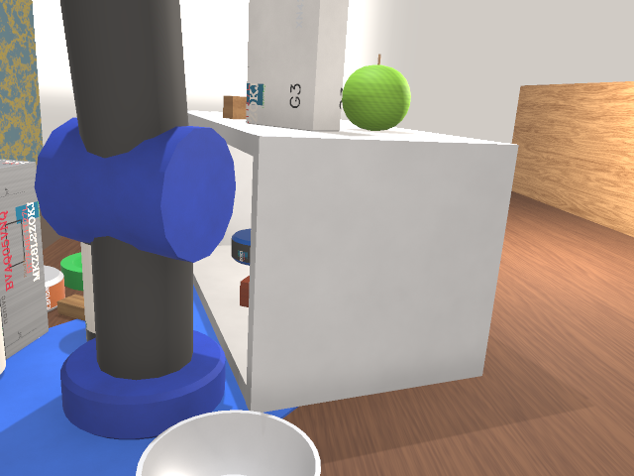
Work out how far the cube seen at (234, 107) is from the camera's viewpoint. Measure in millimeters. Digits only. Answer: 575
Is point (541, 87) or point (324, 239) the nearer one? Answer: point (324, 239)
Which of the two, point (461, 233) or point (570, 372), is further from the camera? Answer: point (570, 372)
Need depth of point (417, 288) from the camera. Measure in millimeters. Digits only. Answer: 438
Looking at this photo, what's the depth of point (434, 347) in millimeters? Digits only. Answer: 461
